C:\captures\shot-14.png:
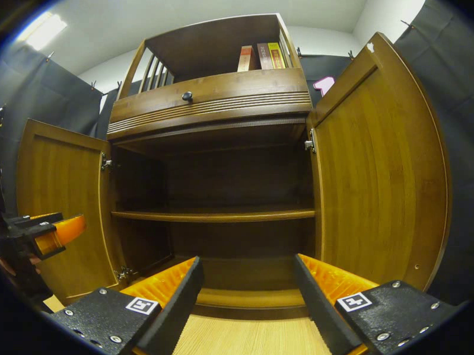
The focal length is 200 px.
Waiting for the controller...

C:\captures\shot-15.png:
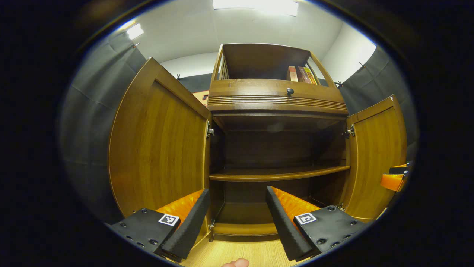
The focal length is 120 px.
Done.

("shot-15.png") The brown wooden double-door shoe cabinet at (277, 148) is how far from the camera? 65.1 centimetres
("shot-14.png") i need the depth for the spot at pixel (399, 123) 12.1 centimetres
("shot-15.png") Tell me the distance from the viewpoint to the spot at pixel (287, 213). 7.5 centimetres
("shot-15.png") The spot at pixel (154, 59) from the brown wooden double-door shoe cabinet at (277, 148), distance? 68.7 centimetres
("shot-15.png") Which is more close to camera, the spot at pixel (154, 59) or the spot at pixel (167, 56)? The spot at pixel (154, 59)
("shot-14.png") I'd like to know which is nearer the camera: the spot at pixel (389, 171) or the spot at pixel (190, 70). The spot at pixel (389, 171)
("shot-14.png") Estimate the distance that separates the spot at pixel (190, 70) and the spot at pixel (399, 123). 106.2 centimetres
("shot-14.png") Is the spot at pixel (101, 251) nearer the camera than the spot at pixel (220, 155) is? Yes
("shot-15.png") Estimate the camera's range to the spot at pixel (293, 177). 29.2 centimetres
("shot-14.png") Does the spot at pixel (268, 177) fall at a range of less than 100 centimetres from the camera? Yes
